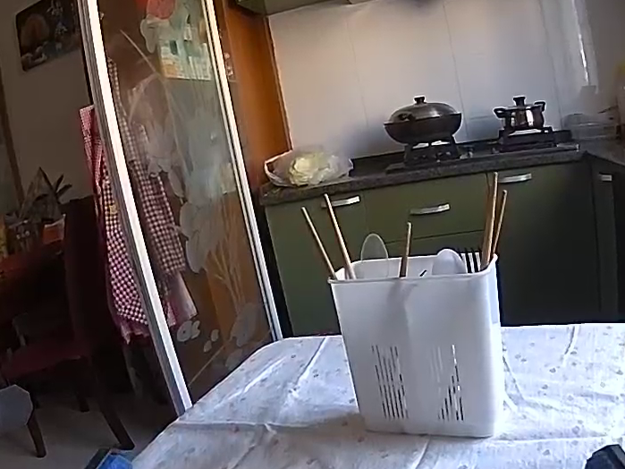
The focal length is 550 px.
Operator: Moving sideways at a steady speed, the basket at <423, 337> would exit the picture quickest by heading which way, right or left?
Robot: right
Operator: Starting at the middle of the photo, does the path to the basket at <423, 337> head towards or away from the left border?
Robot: away from
